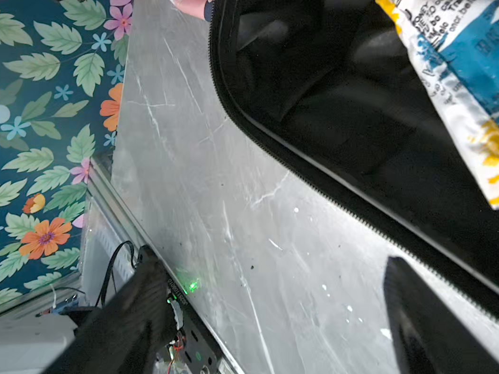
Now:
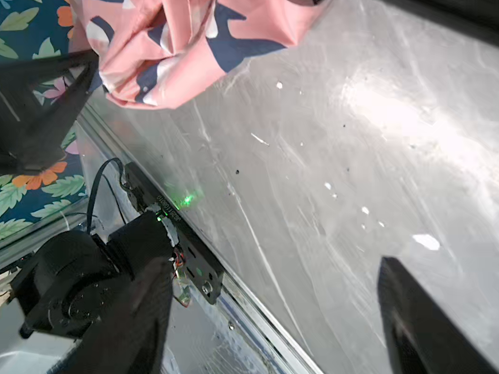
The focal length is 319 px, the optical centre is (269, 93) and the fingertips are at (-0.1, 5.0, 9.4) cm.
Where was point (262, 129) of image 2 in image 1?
[278, 237]
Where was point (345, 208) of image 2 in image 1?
[335, 306]
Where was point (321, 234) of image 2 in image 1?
[316, 325]
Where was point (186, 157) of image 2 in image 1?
[205, 248]
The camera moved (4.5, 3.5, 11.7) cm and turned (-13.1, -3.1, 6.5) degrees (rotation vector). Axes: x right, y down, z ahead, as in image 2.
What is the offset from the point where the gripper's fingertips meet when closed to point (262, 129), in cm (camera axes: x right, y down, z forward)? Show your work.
In image 1: (278, 237)
Lens distortion: small
With the camera's turn undone = (278, 237) rotated by (13.1, 3.1, -6.5) degrees = (305, 154)
Shift in x = 305 - 262 = 43 px
Pixels from centre = 305 - 269 = 36 px
Depth = (focal length · move right - pixels from centre · move ahead) / shift = (319 · 4.5 - 36 · 11.7) / 43 = (1435.5 - 421.2) / 43 = 1014.3 / 43 = 23.6 cm
Right of the camera ≈ -0.5 cm
Down from the camera ≈ 2.5 cm
From the fingertips = (right, down, depth) - fingertips = (-0.5, 2.5, 23.6) - (-0.1, 5.0, 9.4) = (-0.4, -2.5, 14.2) cm
Between the fingers? no
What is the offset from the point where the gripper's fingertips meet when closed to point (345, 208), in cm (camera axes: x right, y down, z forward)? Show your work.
In image 1: (335, 306)
Lens distortion: small, but non-square pixels can throw off triangulation
Depth ≈ 20.7 cm
Right of the camera ≈ 4.9 cm
Down from the camera ≈ 7.0 cm
From the fingertips = (right, down, depth) - fingertips = (4.9, 7.0, 20.7) - (-0.1, 5.0, 9.4) = (5.0, 2.0, 11.3) cm
Between the fingers? no
